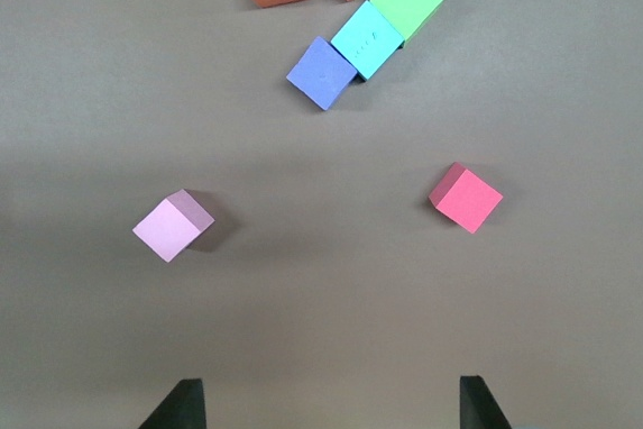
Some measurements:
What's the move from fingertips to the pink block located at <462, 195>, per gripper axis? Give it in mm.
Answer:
138 millimetres to the right / 54 millimetres up / 374 millimetres forward.
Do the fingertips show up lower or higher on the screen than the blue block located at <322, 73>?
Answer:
Lower.
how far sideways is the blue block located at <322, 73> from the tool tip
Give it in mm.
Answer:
30 millimetres to the left.
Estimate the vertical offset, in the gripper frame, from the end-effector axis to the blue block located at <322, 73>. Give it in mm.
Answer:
193 millimetres up.
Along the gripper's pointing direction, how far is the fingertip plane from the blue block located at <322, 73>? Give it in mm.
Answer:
About 352 millimetres.
